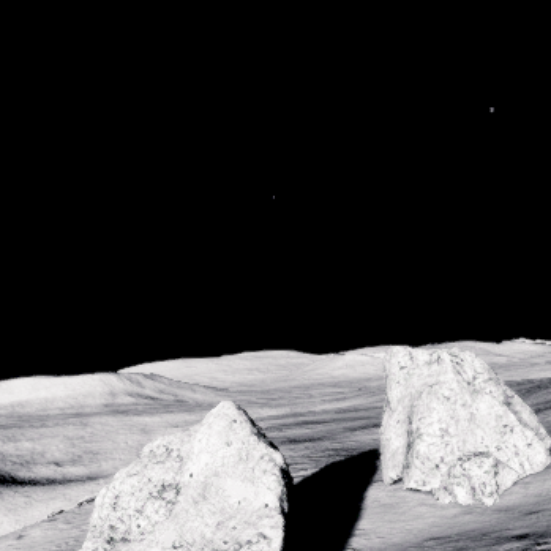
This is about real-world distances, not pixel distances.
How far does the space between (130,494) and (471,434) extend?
12.0 m

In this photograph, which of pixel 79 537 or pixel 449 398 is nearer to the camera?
pixel 449 398

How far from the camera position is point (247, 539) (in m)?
12.7

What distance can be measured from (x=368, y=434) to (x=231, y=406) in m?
34.7

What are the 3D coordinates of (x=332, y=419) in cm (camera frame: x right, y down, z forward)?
(944, 2296, 7815)

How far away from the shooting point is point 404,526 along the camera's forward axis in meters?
17.4

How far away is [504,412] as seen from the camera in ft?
61.9

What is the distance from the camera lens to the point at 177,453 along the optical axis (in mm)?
15408

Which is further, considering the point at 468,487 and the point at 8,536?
the point at 8,536

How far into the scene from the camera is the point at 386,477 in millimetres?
22343

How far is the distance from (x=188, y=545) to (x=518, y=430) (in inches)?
497

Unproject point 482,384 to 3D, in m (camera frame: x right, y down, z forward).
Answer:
(8.61, 4.64, 19.64)

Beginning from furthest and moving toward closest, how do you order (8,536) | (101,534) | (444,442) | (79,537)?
(8,536)
(79,537)
(444,442)
(101,534)

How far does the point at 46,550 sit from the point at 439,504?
25.9 m

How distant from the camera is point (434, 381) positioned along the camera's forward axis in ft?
65.0

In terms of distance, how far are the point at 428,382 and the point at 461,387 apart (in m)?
1.42

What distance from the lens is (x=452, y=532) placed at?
1522cm

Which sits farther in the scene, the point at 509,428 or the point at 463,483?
the point at 509,428

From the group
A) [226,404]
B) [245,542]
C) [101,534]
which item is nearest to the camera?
[245,542]

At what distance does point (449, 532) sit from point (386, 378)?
8.72 meters

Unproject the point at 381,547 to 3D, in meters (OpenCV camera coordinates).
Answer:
(3.56, 9.00, 16.07)

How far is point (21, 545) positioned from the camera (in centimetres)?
3597

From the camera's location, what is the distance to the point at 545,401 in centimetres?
4171
